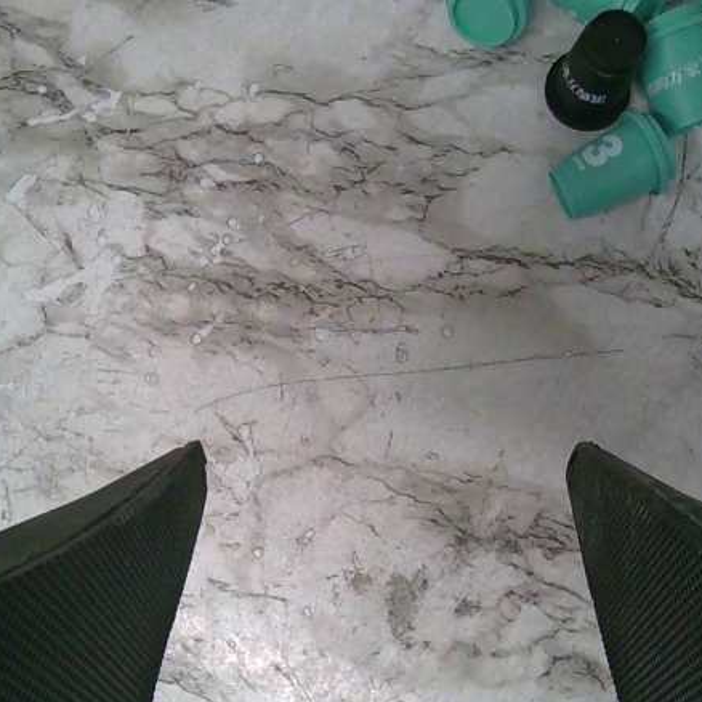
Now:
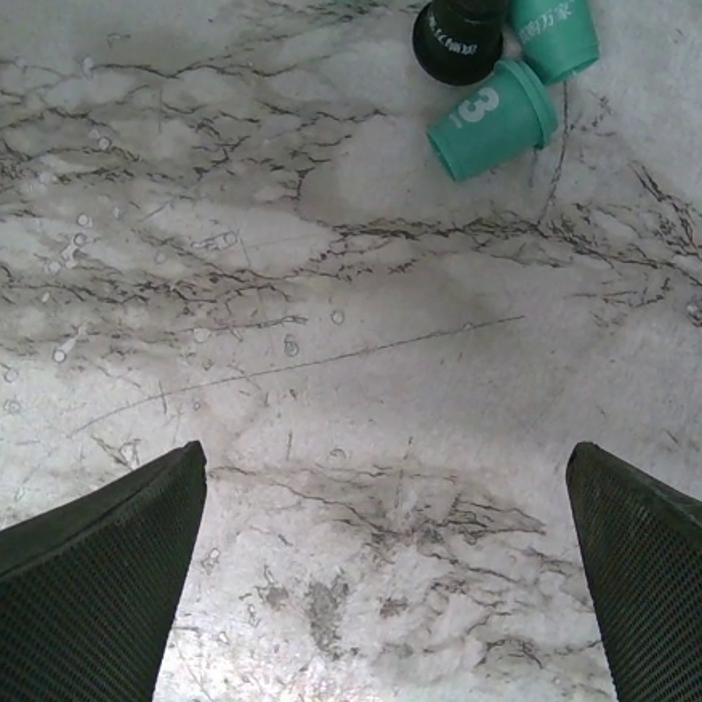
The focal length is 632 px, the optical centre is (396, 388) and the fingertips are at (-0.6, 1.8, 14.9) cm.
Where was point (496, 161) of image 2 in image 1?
[611, 203]
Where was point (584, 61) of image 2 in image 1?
out of view
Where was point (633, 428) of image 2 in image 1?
out of view
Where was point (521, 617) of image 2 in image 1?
[589, 637]
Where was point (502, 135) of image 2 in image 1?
[621, 179]
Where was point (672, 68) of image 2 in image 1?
out of view
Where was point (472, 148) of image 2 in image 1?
[590, 189]
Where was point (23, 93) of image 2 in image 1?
[196, 110]
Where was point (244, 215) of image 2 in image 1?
[373, 231]
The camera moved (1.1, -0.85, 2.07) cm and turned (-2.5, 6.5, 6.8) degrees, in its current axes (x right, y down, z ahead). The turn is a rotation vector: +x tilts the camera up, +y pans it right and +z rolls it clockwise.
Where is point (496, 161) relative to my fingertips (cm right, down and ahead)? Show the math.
Match in image 1: (611, 203)
Lens distortion: small, but the point shifts too little to triangulate reliably
Estimated depth ~ 24.2 cm
Right of the camera = (x - centre x) * depth / focal length = (496 - 396) * 24.2 / 632 = 3.8 cm
Down from the camera = (y - centre y) * depth / focal length = (161 - 388) * 24.2 / 632 = -8.7 cm
Offset = (right, down, depth) - fingertips = (3.8, -8.7, 24.2) - (-0.6, 1.8, 14.9) = (4.4, -10.5, 9.3) cm
Would the fingertips close on that exact spot? no
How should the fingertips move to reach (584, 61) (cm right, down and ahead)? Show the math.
Match in image 1: out of view, so can't triangulate
Estimated depth ~ 23.8 cm
Right of the camera = (x - centre x) * depth / focal length = (584 - 396) * 23.8 / 632 = 7.1 cm
Down from the camera = (y - centre y) * depth / focal length = (61 - 388) * 23.8 / 632 = -12.3 cm
Offset = (right, down, depth) - fingertips = (7.1, -12.3, 23.8) - (-0.6, 1.8, 14.9) = (7.7, -14.1, 8.9) cm
Would the fingertips close on that exact spot? no
